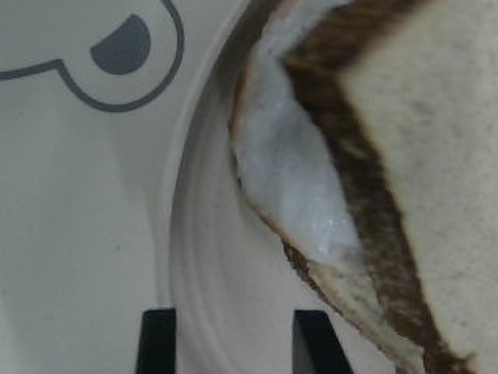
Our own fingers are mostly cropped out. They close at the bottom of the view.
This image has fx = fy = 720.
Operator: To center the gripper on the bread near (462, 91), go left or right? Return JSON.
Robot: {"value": "right"}
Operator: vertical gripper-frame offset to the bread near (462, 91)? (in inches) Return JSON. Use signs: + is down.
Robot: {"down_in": -2.3}
